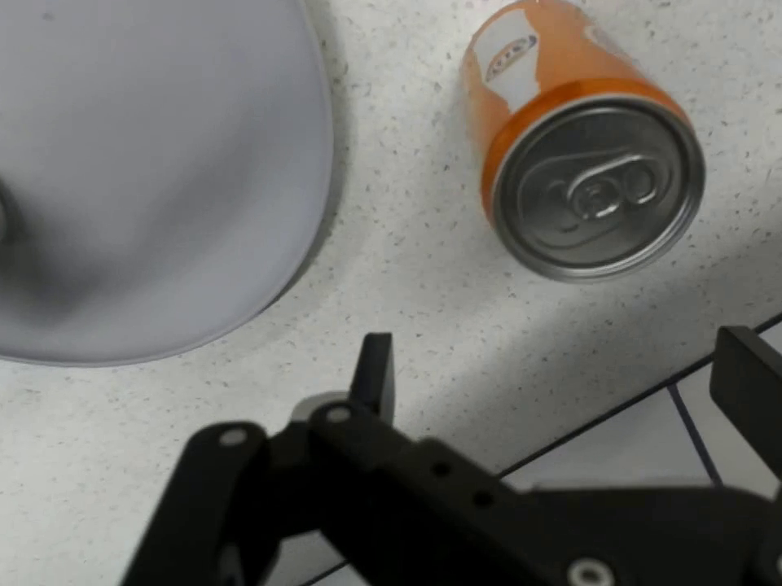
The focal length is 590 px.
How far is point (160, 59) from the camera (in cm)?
22.1
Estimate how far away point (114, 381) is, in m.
0.33
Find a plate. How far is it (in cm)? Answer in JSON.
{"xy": [138, 108], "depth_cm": 23.2}
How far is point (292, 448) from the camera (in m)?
0.11
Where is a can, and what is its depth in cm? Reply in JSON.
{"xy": [590, 157], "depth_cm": 14.5}
